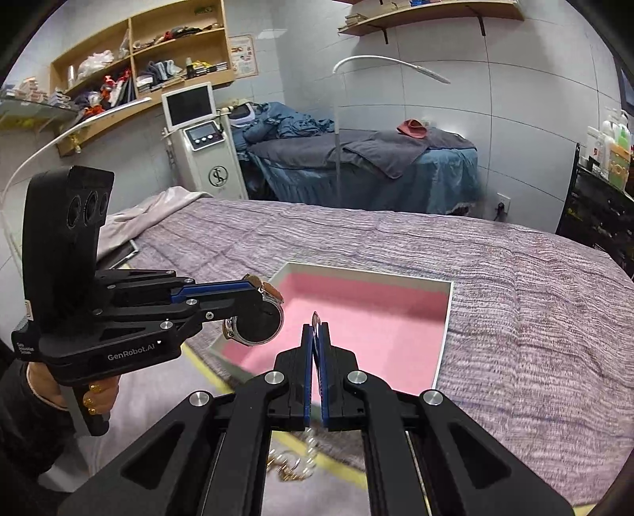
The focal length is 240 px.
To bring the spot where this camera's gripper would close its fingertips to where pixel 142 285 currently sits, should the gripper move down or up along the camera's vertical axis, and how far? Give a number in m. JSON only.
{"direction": "up", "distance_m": 0.024}

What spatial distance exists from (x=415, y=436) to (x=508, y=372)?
6.81 inches

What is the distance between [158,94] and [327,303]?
1.79 meters

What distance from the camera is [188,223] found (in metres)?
0.60

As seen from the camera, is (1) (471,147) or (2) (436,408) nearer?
(2) (436,408)

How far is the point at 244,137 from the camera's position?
172.9 centimetres

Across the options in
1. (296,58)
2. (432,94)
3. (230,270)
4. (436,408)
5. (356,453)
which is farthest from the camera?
(296,58)

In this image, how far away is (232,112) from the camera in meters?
1.88

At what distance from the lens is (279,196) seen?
1590mm

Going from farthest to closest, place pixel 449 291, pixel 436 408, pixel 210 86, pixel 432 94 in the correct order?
pixel 210 86, pixel 432 94, pixel 449 291, pixel 436 408

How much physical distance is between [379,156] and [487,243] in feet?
1.97

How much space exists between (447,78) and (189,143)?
1.53 metres

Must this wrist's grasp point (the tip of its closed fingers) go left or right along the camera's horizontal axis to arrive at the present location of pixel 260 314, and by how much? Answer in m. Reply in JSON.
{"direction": "left", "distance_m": 0.042}

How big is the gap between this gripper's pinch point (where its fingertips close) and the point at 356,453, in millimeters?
112

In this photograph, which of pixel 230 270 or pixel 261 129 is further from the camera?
pixel 261 129

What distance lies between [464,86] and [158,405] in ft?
5.17

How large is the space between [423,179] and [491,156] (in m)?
0.61

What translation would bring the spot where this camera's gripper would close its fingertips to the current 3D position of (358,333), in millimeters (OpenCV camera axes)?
(43, 34, 121)

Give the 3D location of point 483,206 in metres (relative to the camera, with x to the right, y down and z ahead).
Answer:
(0.943, -0.341, 1.110)

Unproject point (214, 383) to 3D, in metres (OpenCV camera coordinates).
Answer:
(-0.112, 0.128, 0.230)

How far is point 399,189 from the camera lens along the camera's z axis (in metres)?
0.81

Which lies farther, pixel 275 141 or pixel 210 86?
pixel 275 141

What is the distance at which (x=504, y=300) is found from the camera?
21.3 centimetres

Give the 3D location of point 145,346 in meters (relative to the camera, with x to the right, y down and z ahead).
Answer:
(-0.080, 0.037, 0.089)

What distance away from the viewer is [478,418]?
13.4 centimetres

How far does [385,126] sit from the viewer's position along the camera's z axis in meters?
1.46

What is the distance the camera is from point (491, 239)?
0.31 metres
